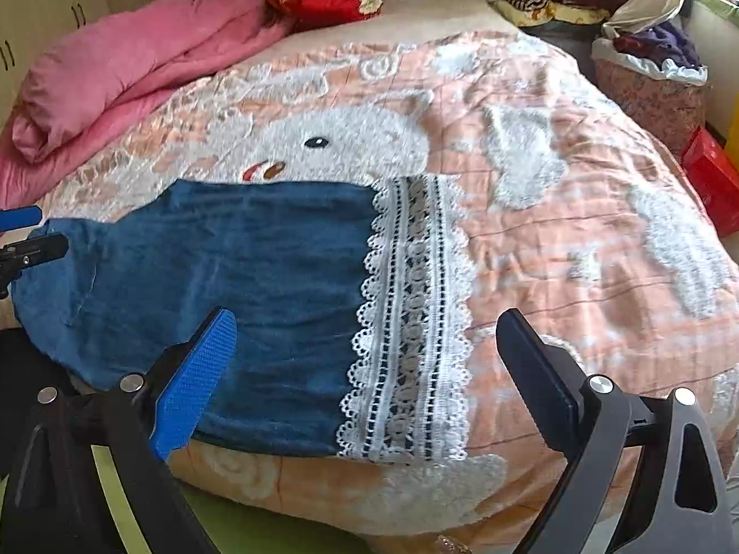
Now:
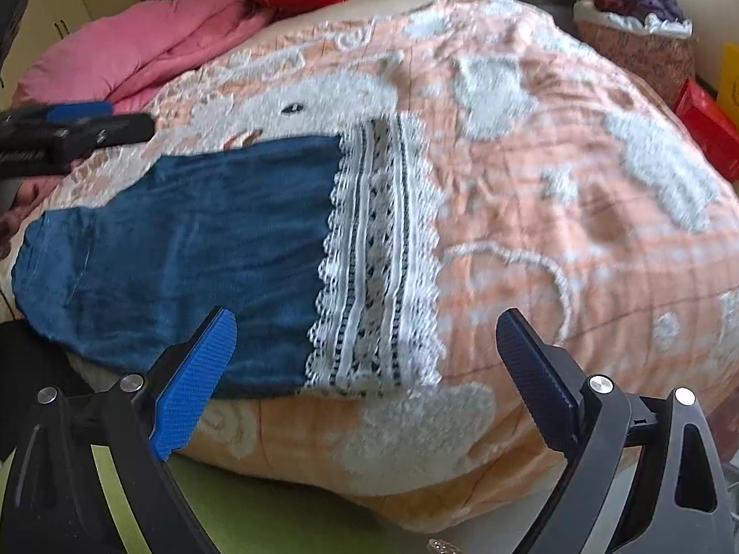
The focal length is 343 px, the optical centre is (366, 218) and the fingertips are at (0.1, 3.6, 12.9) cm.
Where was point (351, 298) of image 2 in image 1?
[384, 373]
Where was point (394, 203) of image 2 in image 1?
[431, 280]
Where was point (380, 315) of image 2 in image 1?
[414, 395]
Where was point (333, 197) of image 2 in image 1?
[368, 263]
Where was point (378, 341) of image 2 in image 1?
[413, 422]
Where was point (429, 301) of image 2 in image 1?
[461, 385]
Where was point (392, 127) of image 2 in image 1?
[429, 191]
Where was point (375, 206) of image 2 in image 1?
[411, 280]
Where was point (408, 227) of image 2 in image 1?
[444, 306]
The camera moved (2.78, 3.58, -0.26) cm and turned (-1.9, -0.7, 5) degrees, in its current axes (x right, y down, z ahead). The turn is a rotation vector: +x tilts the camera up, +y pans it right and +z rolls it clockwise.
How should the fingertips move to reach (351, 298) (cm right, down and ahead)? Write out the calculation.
Same point in image 1: (384, 373)
Lens distortion: too large to triangulate
Depth ≈ 18.2 cm
Right of the camera = (x − centre x) × depth / focal length = (351 − 366) × 18.2 / 343 = -0.8 cm
Down from the camera = (y − centre y) × depth / focal length = (298 − 218) × 18.2 / 343 = 4.2 cm
From the fingertips = (right, down, depth) − fingertips = (-0.8, 4.2, 18.2) − (0.1, 3.6, 12.9) = (-0.9, 0.6, 5.3) cm
Is that point where the fingertips would close? no
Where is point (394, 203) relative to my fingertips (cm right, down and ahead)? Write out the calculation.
Same point in image 1: (431, 280)
Lens distortion: small
Without the rotation = (431, 280) rotated by (1.9, 0.7, -5) degrees = (440, 262)
Disparity in y = 262 − 203 = 59 px
Pixels from centre = 262 − 218 = 44 px
Depth = (focal length × move down − pixels from centre × move ahead) / disparity = (343 × 3.58 − 44 × (-0.26)) / 59 = (1227.94 − (-11.44)) / 59 = 1239.38 / 59 = 21.0 cm
Right of the camera = (x − centre x) × depth / focal length = (394 − 366) × 21.0 / 343 = 1.7 cm
Down from the camera = (y − centre y) × depth / focal length = (203 − 218) × 21.0 / 343 = -0.9 cm
From the fingertips = (right, down, depth) − fingertips = (1.7, -0.9, 21.0) − (0.1, 3.6, 12.9) = (1.6, -4.5, 8.1) cm
Is that point where the fingertips would close? no
